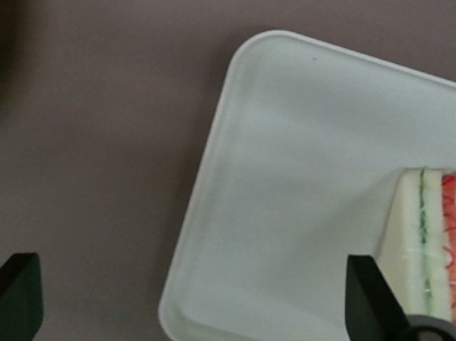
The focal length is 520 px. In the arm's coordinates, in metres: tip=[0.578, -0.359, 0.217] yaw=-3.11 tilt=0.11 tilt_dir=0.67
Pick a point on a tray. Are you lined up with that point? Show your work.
Tray: pixel (320, 125)
Spot straight below the gripper: (242, 101)
Offset right in the image ≈ 0.054 m
Offset up in the image ≈ -0.017 m
Image right, in the arm's axes = (cos(yaw), sin(yaw)) = (cos(-3.11), sin(-3.11)) = (-1.000, -0.032)
Image up, in the arm's axes = (-sin(yaw), cos(yaw)) = (0.032, -1.000)
Move = offset right × image right + offset up × image up = 0.054 × (-1.000, -0.032) + (-0.017) × (0.032, -1.000) = (-0.055, 0.015) m
Goal = tip + move = (0.578, -0.359) + (-0.055, 0.015) = (0.523, -0.344) m
Length of the move = √((-0.055)² + 0.015²) = 0.057 m
Lined up (within 0.02 m)? 0.057 ≥ 0.02, so no
